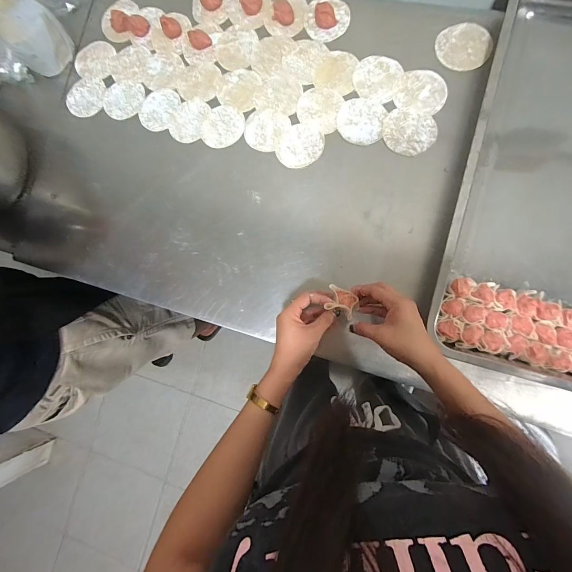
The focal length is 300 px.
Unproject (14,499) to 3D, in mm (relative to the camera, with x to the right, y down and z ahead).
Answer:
(-1140, 897, 1270)

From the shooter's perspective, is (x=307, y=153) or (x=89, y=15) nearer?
(x=307, y=153)

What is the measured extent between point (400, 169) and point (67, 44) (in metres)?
0.66

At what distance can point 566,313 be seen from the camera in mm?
404

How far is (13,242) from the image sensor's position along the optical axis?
1.837 ft

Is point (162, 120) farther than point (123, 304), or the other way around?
point (123, 304)

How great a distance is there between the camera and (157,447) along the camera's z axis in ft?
4.13

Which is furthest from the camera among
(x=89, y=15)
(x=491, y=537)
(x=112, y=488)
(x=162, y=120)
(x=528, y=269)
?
(x=112, y=488)

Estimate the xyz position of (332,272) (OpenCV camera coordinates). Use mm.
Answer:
(73, -22, 484)

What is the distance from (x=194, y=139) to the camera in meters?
0.54

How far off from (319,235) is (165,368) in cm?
109.7

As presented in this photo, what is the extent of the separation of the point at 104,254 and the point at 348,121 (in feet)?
1.60

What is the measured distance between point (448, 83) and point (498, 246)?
270 mm

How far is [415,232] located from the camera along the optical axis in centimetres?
47.0

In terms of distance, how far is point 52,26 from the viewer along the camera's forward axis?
53.4 cm

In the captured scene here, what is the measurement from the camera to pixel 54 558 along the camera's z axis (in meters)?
1.26

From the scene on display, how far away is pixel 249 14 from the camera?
53.7 cm

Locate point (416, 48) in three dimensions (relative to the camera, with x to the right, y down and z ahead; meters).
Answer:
(0.212, -0.387, 0.494)

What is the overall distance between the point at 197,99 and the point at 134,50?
16.4 cm

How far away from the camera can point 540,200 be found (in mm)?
449

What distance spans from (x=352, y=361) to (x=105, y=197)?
0.54m

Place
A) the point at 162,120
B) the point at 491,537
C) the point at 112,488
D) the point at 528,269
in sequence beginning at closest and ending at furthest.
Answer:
the point at 491,537 → the point at 528,269 → the point at 162,120 → the point at 112,488
